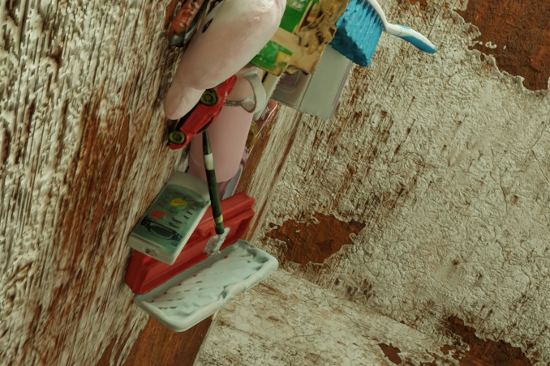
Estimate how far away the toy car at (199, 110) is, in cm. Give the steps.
Opposite edges: (235, 75), (169, 147)
Real span across the line of sight ≈ 9.9 cm
Span in pixels = √((235 − 169)² + (147 − 75)²) = 98 px
Focal length ≈ 740 px
Depth = focal length × real span / span in pixels = 740 × 9.9 / 98 = 74.8 cm
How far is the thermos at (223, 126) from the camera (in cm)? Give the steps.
Opposite edges: (257, 68), (219, 184)
Real span across the line of sight ≈ 13.8 cm
Span in pixels = √((257 − 219)² + (184 − 68)²) = 122 px
Depth = focal length × real span / span in pixels = 740 × 13.8 / 122 = 83.7 cm
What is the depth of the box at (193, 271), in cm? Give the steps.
Opposite edges: (125, 282), (252, 209)
Real span across the line of sight ≈ 17.7 cm
Span in pixels = √((252 − 125)² + (282 − 209)²) = 146 px
Depth = focal length × real span / span in pixels = 740 × 17.7 / 146 = 89.7 cm
